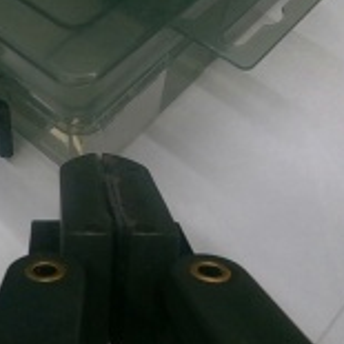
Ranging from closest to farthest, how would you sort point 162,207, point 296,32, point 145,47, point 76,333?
point 76,333 < point 162,207 < point 145,47 < point 296,32

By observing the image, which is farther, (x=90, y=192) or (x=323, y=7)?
(x=323, y=7)

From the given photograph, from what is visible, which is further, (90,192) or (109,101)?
(109,101)

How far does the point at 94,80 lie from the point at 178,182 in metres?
0.05

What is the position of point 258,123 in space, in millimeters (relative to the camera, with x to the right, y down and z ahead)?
(27, -16, 167)

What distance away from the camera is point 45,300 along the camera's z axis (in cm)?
6.3

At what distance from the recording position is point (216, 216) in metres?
0.15

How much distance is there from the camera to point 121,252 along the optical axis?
0.08m

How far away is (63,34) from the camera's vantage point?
111mm

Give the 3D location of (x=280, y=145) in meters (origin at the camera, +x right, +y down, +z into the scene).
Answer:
(0.033, -0.008, 0.164)

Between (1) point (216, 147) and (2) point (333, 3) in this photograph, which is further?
(2) point (333, 3)

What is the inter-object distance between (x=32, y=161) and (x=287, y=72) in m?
0.09

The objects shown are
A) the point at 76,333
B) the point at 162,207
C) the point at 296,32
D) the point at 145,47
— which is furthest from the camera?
the point at 296,32

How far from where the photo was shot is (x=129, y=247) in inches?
3.05

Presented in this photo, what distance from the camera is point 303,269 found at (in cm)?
14.4

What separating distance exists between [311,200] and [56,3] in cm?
9.3

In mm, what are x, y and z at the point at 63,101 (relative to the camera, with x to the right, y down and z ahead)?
(-25, -17, 110)

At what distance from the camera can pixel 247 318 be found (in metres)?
0.07

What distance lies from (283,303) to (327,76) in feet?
0.27

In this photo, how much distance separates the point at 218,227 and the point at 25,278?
8.6 centimetres

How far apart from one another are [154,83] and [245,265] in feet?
0.19

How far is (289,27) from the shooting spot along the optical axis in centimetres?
14.2

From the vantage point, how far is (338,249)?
14.9 centimetres
